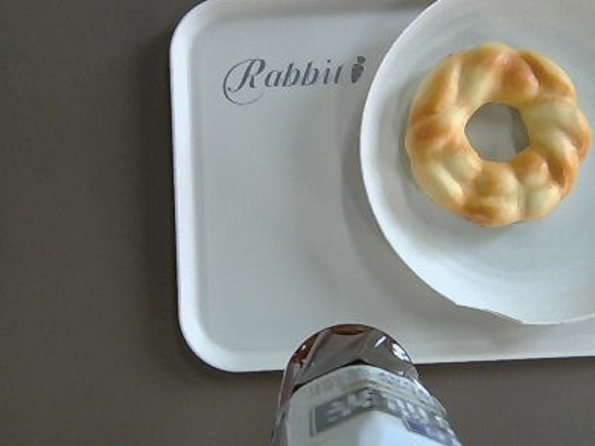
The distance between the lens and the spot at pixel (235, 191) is 16.8 inches.
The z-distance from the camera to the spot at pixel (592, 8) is 15.7 inches.
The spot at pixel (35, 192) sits 17.1 inches from the camera.
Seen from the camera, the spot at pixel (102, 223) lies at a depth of 17.0 inches.
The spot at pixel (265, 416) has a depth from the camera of 16.6 inches.
